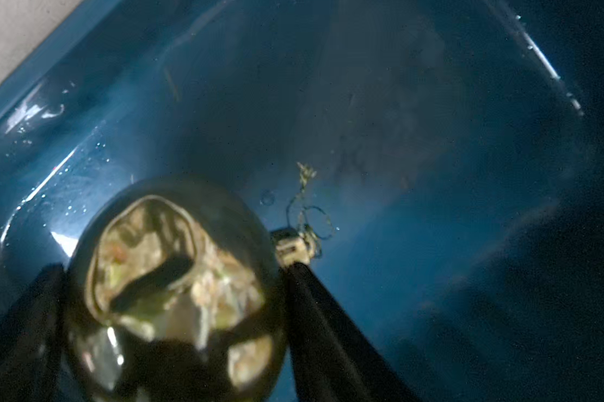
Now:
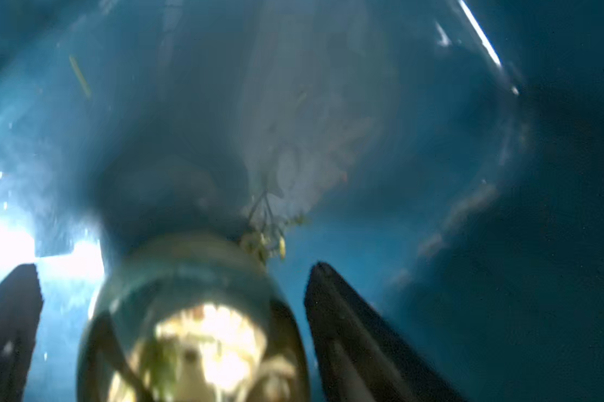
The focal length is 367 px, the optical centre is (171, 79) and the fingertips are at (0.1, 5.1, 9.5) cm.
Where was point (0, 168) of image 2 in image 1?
[108, 155]
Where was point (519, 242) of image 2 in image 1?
[581, 256]
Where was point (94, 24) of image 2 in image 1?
[185, 42]
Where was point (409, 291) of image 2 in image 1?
[465, 295]
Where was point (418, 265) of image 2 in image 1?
[475, 272]
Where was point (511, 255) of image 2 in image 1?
[571, 267]
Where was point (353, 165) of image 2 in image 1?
[416, 173]
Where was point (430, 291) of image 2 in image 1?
[487, 296]
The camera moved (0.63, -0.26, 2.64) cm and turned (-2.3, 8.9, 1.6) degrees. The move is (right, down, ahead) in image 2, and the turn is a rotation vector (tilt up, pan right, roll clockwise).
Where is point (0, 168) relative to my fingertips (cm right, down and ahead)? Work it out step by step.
Match in image 1: (108, 155)
Lens distortion: small
Without the rotation = (108, 155) rotated by (2.3, -8.9, -1.6) degrees = (50, 145)
Shift in x = 50 - 0 = 50 px
Pixels from centre = 50 - 171 = -121 px
Depth = (focal length · move right - pixels from centre · move ahead) / shift = (367 · 0.63 - (-121) · 2.64) / 50 = (231.21 - (-319.44)) / 50 = 550.65 / 50 = 11.0 cm
Right of the camera ≈ -5.1 cm
Down from the camera ≈ 2.5 cm
Offset = (right, down, depth) - fingertips = (-5.1, 2.5, 11.0) - (0.1, 5.1, 9.5) = (-5.2, -2.6, 1.5) cm
Is that point where the fingertips would close? no
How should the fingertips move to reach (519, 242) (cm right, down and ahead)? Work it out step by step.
Match in image 1: (581, 256)
Lens distortion: small
Without the rotation = (581, 256) rotated by (2.3, -8.9, -1.6) degrees = (470, 206)
Shift in x = 470 - 519 = -49 px
Pixels from centre = 470 - 171 = 299 px
Depth = (focal length · move right - pixels from centre · move ahead) / shift = (367 · 0.63 - 299 · 2.64) / (-49) = (231.21 - 789.36) / (-49) = -558.15 / (-49) = 11.4 cm
Right of the camera ≈ 10.9 cm
Down from the camera ≈ 4.8 cm
Offset = (right, down, depth) - fingertips = (10.9, 4.8, 11.4) - (0.1, 5.1, 9.5) = (10.8, -0.3, 1.9) cm
Is that point where the fingertips would close? no
